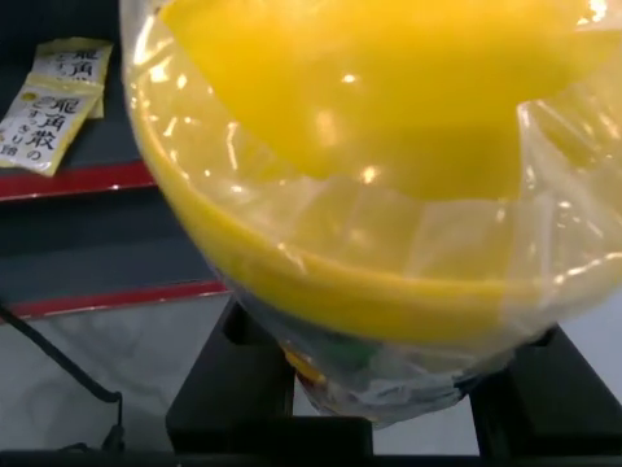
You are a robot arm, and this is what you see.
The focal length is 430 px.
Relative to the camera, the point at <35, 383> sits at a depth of 1.05 m.
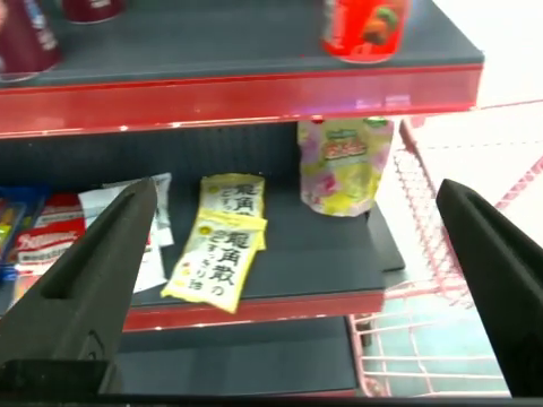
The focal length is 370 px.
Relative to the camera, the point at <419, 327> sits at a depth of 1.08 m.
